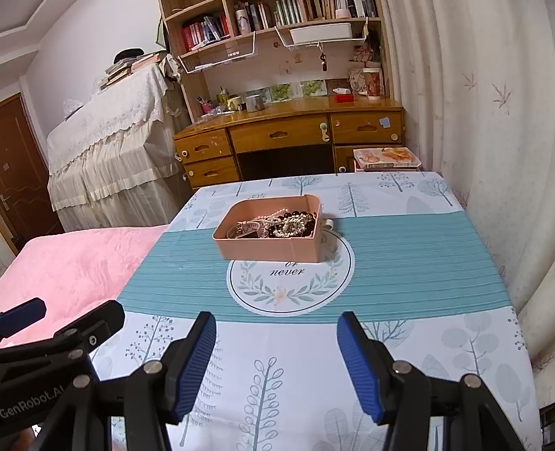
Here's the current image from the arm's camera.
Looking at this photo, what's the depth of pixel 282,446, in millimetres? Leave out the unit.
183
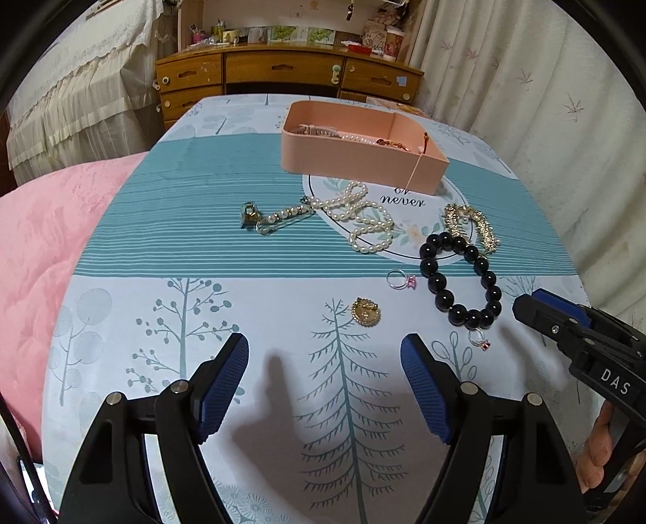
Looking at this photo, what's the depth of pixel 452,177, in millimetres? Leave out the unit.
298
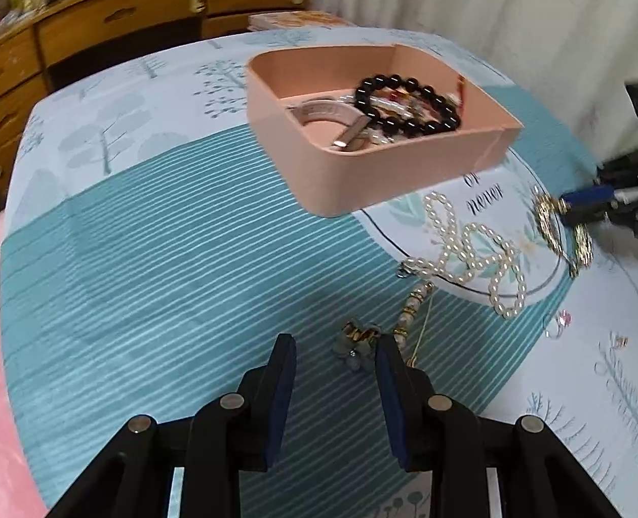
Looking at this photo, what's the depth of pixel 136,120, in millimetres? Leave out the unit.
196
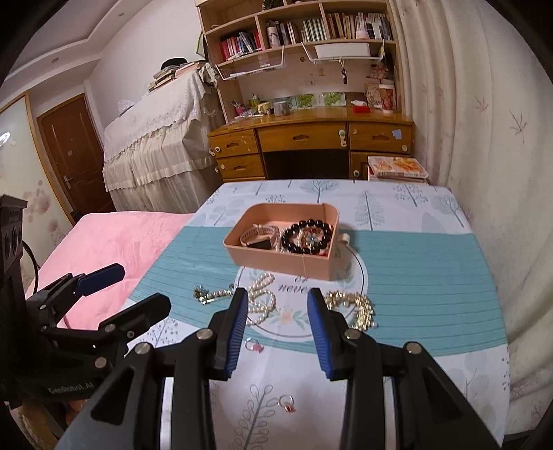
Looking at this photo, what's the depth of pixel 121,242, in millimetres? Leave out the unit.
772
